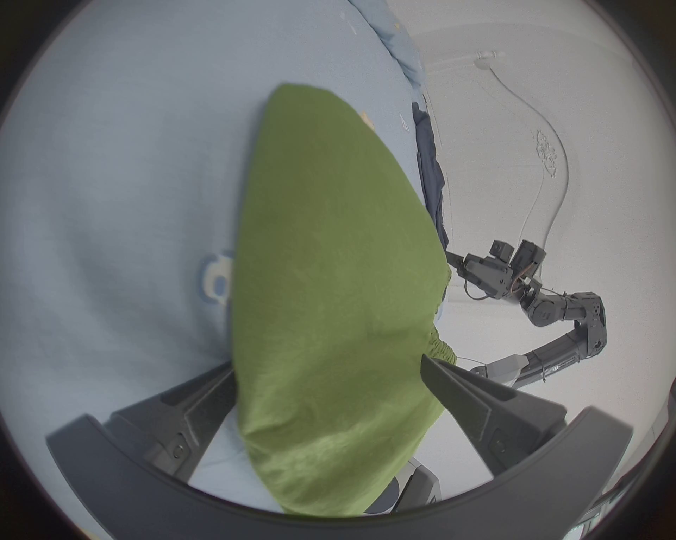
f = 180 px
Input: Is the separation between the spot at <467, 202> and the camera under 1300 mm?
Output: Yep
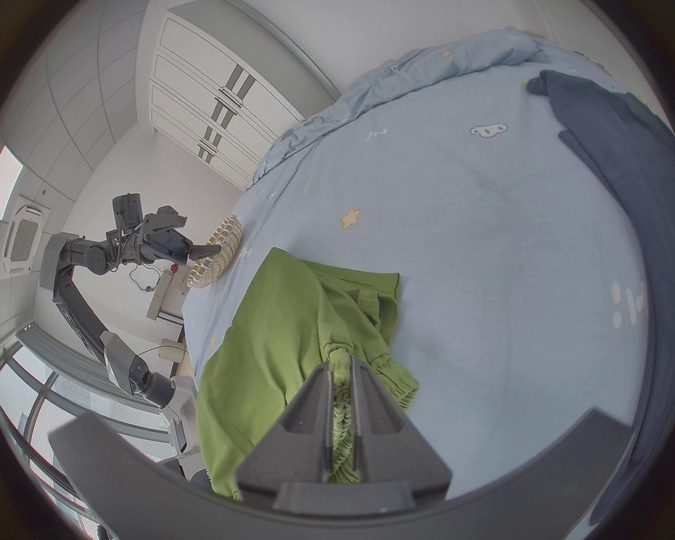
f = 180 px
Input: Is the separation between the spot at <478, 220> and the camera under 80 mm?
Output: Nope
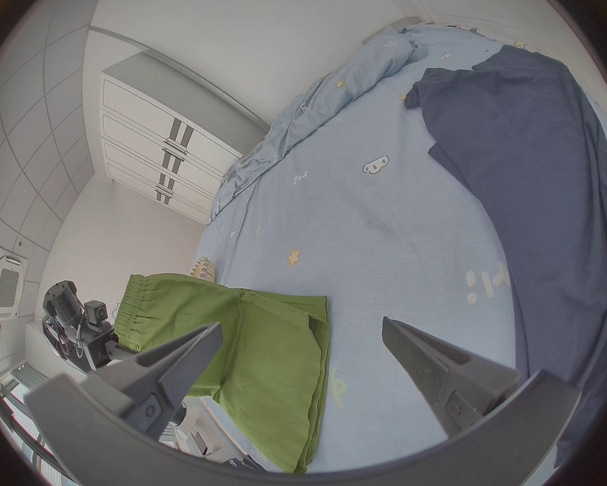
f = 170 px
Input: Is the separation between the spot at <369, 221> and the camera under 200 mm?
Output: Nope
